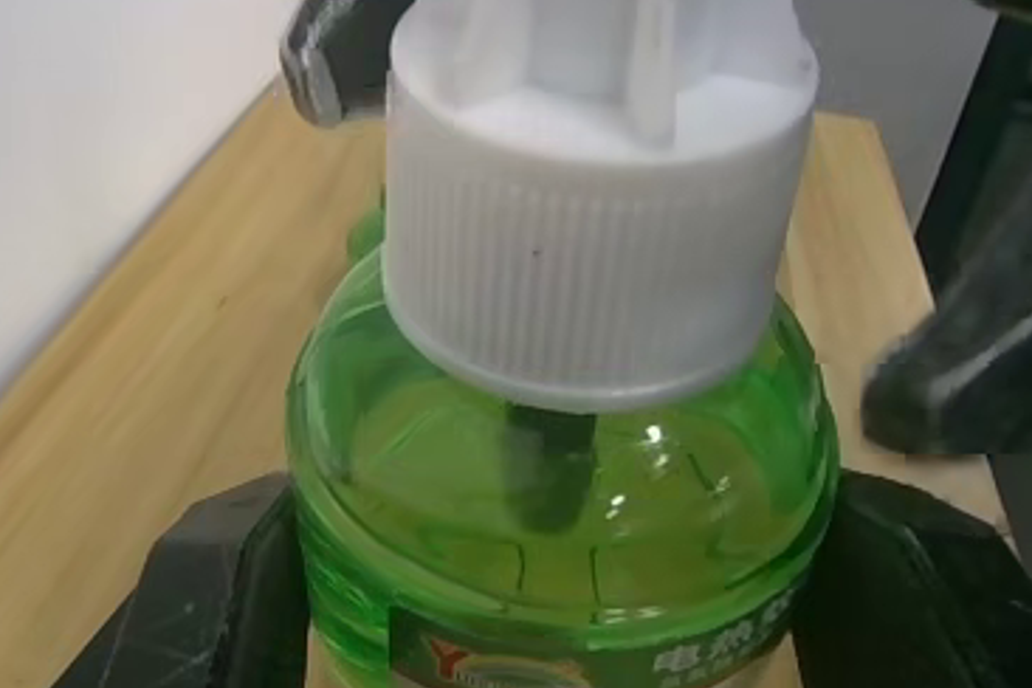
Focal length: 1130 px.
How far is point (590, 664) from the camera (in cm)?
7.5
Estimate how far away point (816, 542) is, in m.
0.08
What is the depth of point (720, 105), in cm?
5.9
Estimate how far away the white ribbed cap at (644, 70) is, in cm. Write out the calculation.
Actual size: about 2.3 cm
Endpoints: (392, 60), (814, 77)
Apparent size = sqrt((814 - 392)^2 + (77 - 60)^2) = 422 px
Depth = focal length * actual size / apparent size = 1130 * 2.3 / 422 = 6.2 cm
